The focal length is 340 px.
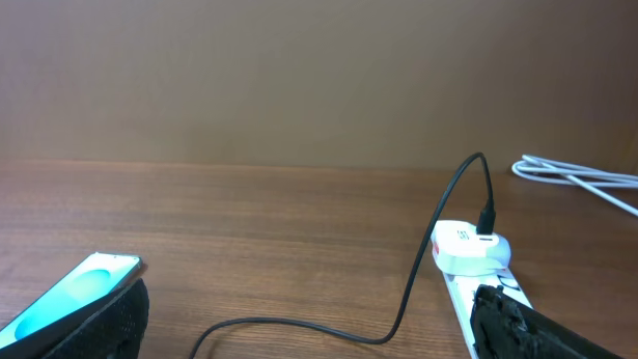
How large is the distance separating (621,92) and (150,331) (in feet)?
2.478

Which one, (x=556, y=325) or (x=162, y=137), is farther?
(x=162, y=137)

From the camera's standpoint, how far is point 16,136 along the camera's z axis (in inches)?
25.85

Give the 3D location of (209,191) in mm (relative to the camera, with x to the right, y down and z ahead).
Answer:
(-182, 20, 551)

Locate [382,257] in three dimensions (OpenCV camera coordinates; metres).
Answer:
(0.075, 0.093, 0.403)

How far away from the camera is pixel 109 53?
57.3 centimetres

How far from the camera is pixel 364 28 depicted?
535 millimetres

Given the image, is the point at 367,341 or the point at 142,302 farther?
the point at 367,341

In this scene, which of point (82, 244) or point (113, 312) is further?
point (82, 244)

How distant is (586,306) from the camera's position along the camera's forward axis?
0.339 m

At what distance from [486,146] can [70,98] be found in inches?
30.55

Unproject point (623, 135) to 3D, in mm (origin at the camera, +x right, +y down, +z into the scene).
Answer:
(529, -77, 591)

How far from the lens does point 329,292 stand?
13.81 inches

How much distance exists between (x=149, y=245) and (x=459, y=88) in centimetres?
53.0

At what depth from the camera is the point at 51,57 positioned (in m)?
0.582

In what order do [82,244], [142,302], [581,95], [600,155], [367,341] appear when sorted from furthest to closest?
[600,155]
[581,95]
[82,244]
[367,341]
[142,302]

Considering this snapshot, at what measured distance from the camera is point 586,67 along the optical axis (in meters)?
0.545

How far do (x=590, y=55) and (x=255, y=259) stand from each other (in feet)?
1.965

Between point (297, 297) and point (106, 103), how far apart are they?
20.94 inches

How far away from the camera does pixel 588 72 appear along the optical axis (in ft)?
1.795

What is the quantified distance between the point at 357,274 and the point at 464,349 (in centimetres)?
12.5

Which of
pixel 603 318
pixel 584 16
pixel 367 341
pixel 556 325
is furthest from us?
pixel 584 16

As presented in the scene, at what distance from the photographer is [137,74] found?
0.587m
